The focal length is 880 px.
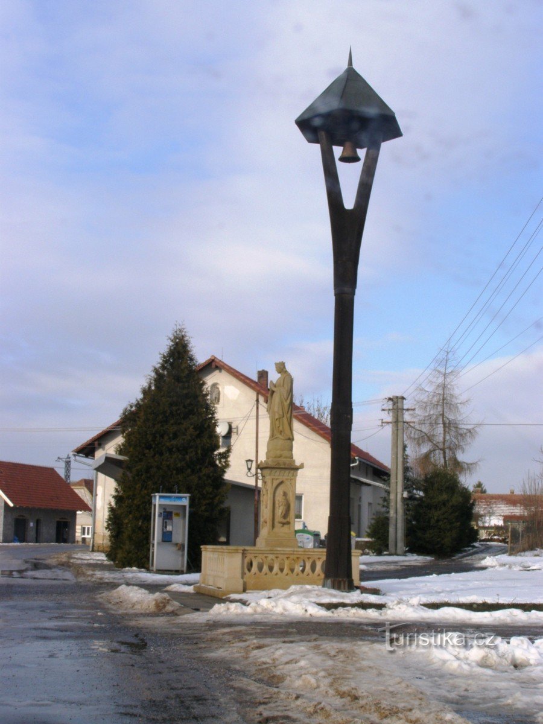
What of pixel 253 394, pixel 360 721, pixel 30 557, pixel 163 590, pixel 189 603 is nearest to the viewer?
pixel 360 721

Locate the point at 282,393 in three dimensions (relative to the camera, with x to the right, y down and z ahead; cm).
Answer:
(23, 69, 1945)

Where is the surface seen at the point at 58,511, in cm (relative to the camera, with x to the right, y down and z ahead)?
(-1615, 1131, 6662)

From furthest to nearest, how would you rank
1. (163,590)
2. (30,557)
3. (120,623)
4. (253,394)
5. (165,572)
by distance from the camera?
1. (253,394)
2. (30,557)
3. (165,572)
4. (163,590)
5. (120,623)

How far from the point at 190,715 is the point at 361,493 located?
46.1 metres

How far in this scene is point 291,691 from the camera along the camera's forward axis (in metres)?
7.04

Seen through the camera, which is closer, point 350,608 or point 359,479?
point 350,608

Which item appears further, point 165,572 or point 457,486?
point 457,486

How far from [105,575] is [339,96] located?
14.5 metres

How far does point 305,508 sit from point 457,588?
84.1ft

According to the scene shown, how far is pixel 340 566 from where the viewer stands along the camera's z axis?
15.6 m

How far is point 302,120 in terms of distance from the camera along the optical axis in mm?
16578

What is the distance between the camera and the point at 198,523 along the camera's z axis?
27.5 metres

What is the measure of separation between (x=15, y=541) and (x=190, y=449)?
126 feet

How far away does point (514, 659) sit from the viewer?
8.36 meters

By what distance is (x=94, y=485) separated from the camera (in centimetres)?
4338

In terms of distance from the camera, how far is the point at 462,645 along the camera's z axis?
30.7 feet

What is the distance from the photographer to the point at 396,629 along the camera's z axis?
1116 cm

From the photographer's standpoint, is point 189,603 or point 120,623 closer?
point 120,623

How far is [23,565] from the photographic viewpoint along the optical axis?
93.8 feet

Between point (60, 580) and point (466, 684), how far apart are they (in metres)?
16.8

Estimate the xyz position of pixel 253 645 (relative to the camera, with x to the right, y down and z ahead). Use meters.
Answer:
(-0.20, 3.06, 9.49)

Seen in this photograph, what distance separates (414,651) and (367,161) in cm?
1005
